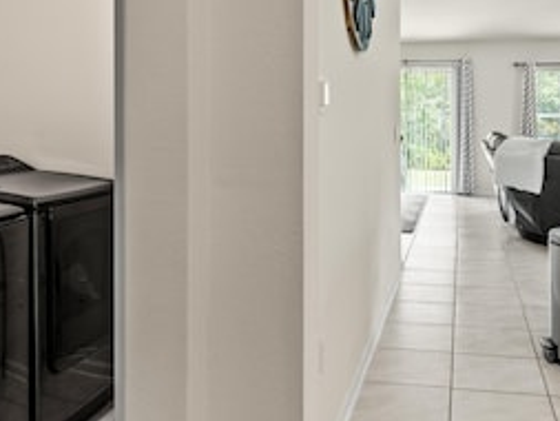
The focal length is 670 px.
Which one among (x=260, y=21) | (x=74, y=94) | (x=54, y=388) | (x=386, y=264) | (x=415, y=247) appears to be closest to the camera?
(x=260, y=21)

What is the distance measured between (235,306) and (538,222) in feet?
17.4

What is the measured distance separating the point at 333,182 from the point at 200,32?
1.20 meters

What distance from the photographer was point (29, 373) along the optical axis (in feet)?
8.99

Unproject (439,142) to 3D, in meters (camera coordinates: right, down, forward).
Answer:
(2.47, -1.05, 10.17)

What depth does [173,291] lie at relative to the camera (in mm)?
1370

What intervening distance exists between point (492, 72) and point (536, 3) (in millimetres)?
1617

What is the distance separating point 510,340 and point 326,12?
2.42 m

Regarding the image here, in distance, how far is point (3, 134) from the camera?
138 inches

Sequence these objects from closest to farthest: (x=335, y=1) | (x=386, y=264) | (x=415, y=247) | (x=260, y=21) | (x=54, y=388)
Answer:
(x=260, y=21)
(x=335, y=1)
(x=54, y=388)
(x=386, y=264)
(x=415, y=247)

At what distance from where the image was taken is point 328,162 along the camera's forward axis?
2.34 m

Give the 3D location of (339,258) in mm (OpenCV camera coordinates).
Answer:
(236, 172, 2612)

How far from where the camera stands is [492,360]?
3511 mm

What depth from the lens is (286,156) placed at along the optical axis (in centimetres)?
136

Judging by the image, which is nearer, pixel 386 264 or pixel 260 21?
pixel 260 21

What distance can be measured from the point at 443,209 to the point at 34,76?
6.22 metres

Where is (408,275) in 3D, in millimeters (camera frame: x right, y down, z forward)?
(1004, 487, 5247)

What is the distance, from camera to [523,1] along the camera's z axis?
8.08 meters

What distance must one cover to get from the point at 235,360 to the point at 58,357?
1.63 m

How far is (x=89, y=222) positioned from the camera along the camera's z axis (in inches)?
116

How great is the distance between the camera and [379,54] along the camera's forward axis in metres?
3.64

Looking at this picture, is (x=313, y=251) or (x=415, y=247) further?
(x=415, y=247)

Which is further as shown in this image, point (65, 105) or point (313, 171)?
point (65, 105)
